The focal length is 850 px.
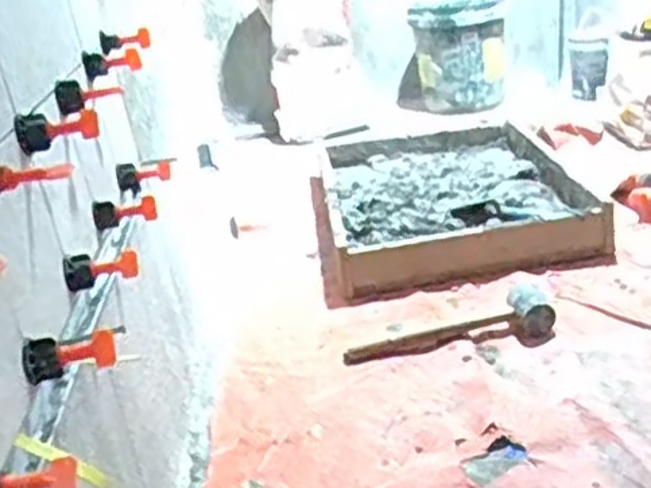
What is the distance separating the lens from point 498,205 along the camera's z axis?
169.9 cm

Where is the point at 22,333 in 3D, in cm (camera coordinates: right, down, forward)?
(-20.7, 6.3, 61.3)

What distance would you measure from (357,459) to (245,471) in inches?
5.84

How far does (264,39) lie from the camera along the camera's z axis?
2.77m

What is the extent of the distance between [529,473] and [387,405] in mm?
273

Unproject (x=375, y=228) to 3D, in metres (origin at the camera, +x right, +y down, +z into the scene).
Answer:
(0.100, -0.030, 1.687)

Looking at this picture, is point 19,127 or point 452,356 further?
point 452,356

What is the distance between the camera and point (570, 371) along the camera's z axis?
122.6cm

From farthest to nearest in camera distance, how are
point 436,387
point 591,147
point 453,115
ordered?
point 453,115 → point 591,147 → point 436,387

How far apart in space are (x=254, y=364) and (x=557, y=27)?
1837 mm

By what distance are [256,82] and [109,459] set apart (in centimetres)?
206.6

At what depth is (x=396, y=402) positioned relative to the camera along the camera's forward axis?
1225 millimetres

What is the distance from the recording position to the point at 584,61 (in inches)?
104.56

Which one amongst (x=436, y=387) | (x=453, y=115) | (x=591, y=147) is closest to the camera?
(x=436, y=387)

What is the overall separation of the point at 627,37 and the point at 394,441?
1422 millimetres

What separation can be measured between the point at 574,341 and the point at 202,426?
22.72 inches

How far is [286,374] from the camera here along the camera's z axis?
4.471ft

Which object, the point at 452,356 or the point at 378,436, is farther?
the point at 452,356

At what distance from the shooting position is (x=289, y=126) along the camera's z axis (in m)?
2.80

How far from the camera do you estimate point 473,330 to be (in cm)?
139.2

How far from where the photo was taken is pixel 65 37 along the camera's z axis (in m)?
0.93

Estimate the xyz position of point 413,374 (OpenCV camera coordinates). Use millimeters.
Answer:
(134, 199, 1292)

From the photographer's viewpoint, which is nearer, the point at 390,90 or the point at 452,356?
the point at 452,356
